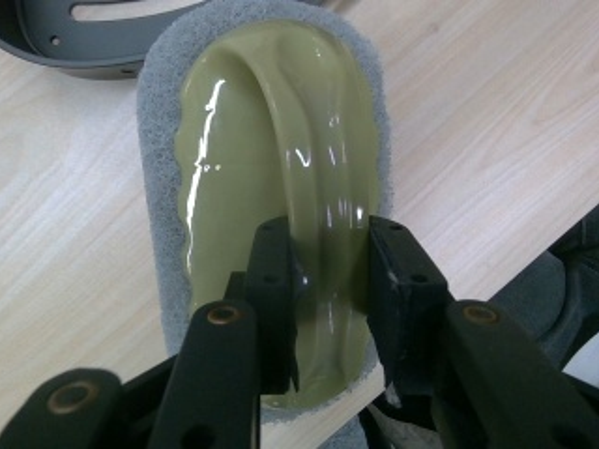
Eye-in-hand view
<question>Estimate the real-world distance between the spot located at [60, 42] and the table located at [6, 232]. I need it in cm.</question>
<answer>10.2</answer>
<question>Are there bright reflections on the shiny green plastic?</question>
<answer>Yes, several bright glints</answer>
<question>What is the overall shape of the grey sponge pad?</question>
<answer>A long rounded oval</answer>
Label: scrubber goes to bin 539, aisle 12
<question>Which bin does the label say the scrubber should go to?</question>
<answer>Bin 539</answer>
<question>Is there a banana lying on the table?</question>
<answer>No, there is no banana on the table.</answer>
